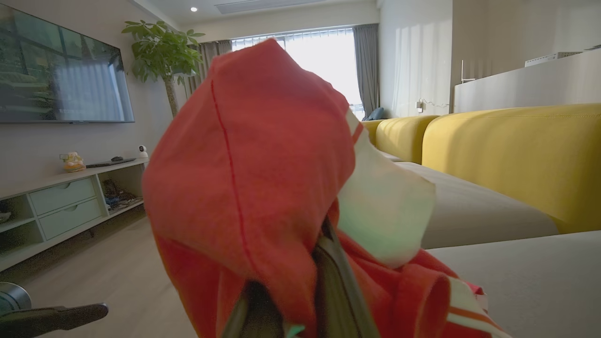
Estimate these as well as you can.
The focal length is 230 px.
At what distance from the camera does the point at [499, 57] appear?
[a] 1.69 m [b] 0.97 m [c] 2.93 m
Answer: a
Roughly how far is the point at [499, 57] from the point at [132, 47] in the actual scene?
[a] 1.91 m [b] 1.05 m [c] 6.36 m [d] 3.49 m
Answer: d
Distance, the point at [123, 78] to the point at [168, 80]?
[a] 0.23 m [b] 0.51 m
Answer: b
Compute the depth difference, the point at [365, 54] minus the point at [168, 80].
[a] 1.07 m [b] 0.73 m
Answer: a
